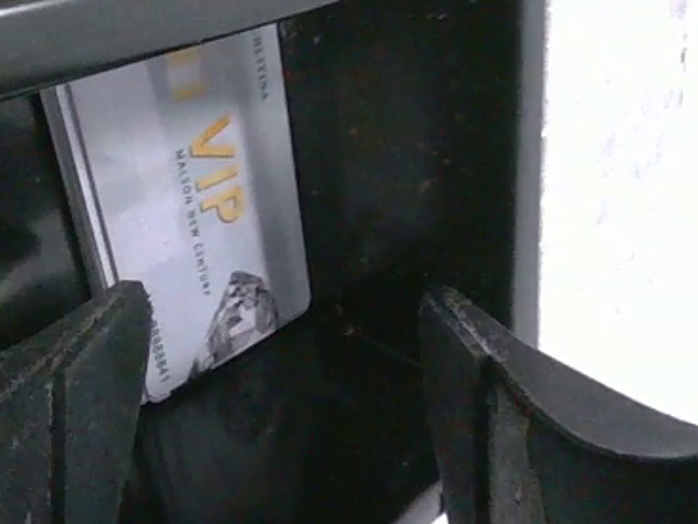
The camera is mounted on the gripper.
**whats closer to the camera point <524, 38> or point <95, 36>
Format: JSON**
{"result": "point <95, 36>"}

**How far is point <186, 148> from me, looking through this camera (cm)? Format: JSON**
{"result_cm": 16.8}

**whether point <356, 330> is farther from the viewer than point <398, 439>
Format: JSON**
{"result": true}

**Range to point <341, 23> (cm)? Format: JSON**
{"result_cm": 15.9}

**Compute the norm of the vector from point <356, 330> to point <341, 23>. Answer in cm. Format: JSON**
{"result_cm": 8.3}

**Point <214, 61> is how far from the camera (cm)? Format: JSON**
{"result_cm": 16.4}

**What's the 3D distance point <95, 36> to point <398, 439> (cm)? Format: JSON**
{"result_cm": 12.0}

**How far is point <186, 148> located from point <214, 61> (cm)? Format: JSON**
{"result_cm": 2.1}

